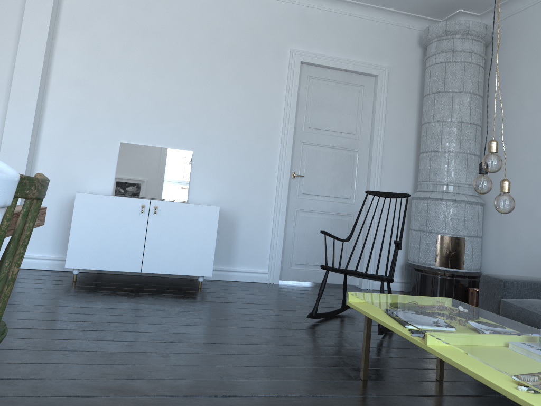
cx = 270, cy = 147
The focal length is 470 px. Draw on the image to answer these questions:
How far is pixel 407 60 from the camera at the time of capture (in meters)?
5.38

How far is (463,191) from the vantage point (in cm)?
467

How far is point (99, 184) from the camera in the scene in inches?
174

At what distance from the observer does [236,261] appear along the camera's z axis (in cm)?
468

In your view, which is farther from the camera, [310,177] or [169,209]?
[310,177]

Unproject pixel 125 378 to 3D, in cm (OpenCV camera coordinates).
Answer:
(-62, 99, 200)

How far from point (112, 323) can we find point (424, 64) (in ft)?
14.1

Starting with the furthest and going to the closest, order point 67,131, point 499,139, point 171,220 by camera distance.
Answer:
point 499,139
point 67,131
point 171,220

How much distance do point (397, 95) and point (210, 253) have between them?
2.77 metres

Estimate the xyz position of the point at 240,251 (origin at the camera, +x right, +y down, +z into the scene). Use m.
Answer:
(-0.30, 1.05, 4.70)

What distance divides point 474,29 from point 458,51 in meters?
0.27

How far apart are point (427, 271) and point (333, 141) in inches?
64.3

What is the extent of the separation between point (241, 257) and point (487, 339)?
5189mm

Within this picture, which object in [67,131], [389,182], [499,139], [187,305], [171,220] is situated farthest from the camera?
[389,182]

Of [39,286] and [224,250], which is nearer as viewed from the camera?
[39,286]

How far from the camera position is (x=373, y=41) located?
529 cm

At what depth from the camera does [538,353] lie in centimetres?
744

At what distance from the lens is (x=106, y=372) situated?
2040 mm

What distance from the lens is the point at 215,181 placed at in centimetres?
470

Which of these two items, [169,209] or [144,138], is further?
[144,138]

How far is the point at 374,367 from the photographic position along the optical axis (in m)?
2.48

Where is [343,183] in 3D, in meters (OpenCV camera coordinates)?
(0.80, 0.39, 5.10)

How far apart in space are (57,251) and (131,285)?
0.87 metres
